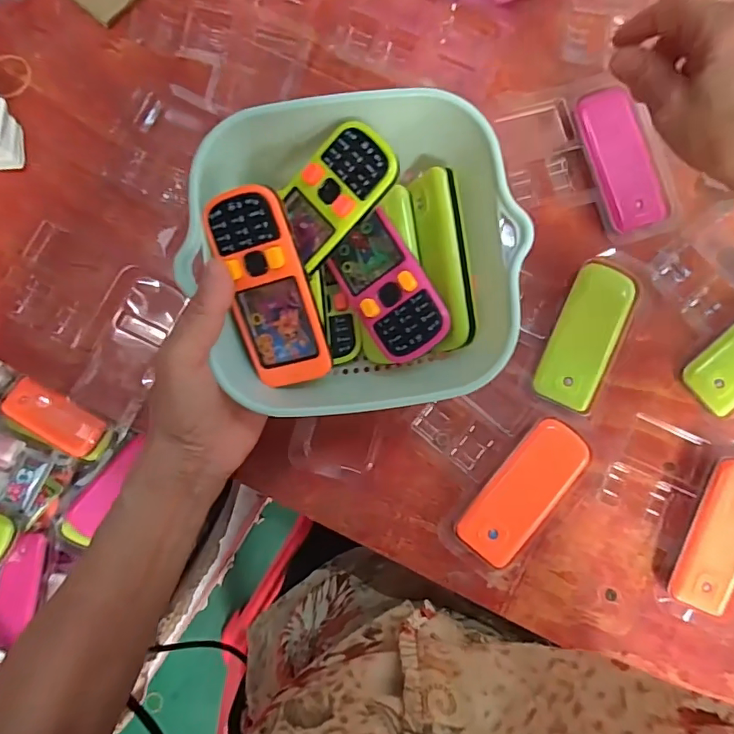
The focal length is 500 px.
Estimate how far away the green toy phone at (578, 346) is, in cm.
35.4
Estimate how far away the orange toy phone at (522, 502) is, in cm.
34.4
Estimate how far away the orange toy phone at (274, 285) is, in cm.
26.2
